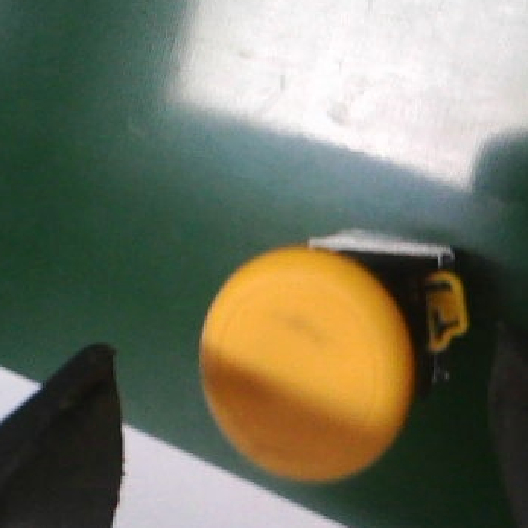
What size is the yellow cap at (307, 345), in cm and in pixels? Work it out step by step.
True size ~ 4.0 cm
Opposite edges: (307, 248), (307, 480)
Size in the image = 480 - 248 = 232 px
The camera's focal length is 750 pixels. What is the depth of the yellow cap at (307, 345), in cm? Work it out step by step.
Depth = focal length * true size / size in the image = 750 * 4.0 / 232 = 12.9 cm
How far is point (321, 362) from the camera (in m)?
0.13
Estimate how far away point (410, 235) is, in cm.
19.2
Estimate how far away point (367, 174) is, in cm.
19.6
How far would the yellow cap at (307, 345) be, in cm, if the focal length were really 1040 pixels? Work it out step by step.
Depth = focal length * true size / size in the image = 1040 * 4.0 / 232 = 17.9 cm
